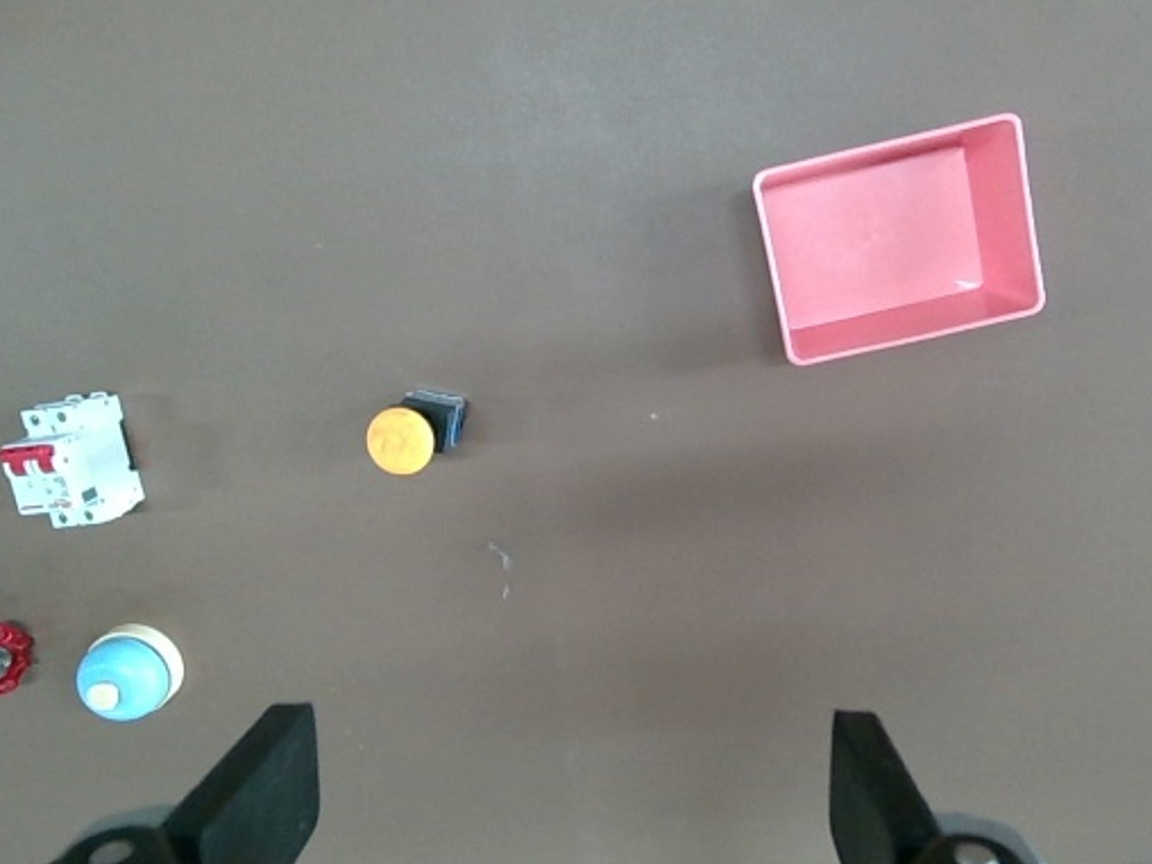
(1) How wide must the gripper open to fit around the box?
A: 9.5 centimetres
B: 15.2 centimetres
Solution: B
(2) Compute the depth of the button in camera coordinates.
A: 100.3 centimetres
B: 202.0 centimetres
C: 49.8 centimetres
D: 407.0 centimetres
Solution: C
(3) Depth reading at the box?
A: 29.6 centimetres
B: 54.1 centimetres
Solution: B
